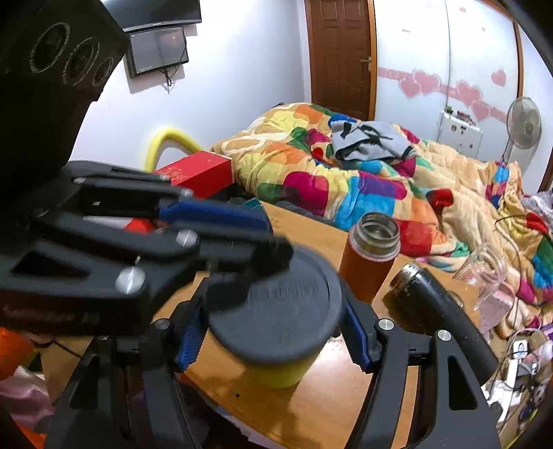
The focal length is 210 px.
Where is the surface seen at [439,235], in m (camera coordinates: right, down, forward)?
(0.442, 0.016, 0.437)

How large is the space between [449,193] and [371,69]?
1.679 metres

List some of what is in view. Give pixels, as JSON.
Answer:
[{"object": "cup", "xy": [280, 371]}]

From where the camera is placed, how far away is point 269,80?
1794 mm

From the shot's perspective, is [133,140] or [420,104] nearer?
[133,140]

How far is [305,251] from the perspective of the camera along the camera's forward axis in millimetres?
103

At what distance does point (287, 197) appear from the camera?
58.5 centimetres

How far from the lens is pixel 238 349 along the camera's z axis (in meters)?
0.069

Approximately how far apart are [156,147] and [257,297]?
53.17 inches

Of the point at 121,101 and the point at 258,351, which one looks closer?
the point at 258,351

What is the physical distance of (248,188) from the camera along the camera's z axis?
0.659 meters

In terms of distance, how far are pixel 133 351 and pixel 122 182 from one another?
8.4 centimetres

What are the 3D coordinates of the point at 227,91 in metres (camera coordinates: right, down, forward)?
(-0.356, -1.115, 1.437)

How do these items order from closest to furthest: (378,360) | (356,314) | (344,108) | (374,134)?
(378,360) < (356,314) < (374,134) < (344,108)

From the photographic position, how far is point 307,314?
79 mm

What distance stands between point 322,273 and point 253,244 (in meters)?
0.035

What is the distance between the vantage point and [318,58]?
6.580 ft

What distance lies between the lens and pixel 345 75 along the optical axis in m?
1.993
